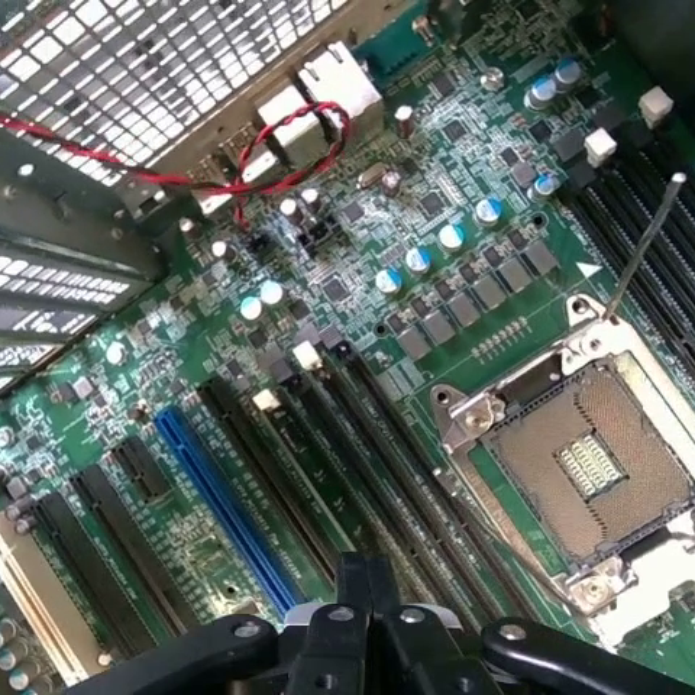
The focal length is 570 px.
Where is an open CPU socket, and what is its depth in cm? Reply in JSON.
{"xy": [594, 464], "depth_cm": 19.7}
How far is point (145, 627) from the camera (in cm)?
22.0
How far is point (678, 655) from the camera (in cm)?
19.5
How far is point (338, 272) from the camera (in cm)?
20.9
